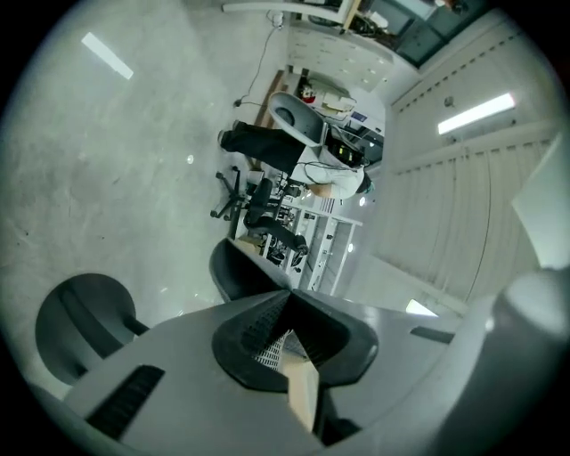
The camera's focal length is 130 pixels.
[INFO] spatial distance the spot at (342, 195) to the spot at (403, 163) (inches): 89.1
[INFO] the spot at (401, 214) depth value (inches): 78.9
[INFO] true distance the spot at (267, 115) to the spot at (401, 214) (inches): 109.9
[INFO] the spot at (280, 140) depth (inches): 37.3
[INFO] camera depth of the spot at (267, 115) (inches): 67.0
